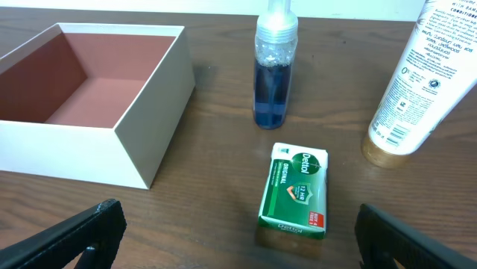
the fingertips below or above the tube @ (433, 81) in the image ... below
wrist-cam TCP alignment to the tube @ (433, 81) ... right 153 mm and up 31 mm
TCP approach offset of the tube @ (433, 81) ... 115 mm
